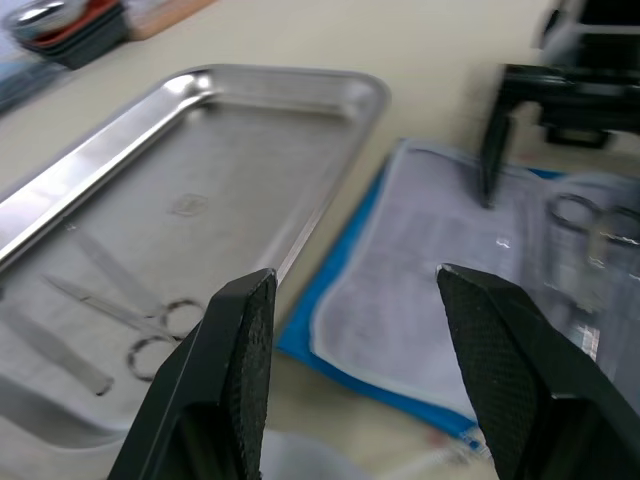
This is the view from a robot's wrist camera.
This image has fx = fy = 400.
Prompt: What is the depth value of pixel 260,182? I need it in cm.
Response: I'd estimate 27.5 centimetres.

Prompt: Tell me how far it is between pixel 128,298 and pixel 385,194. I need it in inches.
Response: I get 6.0 inches.

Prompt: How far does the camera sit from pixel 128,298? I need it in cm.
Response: That's 21.8 centimetres.

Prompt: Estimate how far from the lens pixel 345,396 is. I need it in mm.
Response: The camera is 152 millimetres from pixel 345,396.

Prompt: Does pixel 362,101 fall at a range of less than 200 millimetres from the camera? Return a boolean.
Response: false

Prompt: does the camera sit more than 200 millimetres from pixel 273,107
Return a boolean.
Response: true

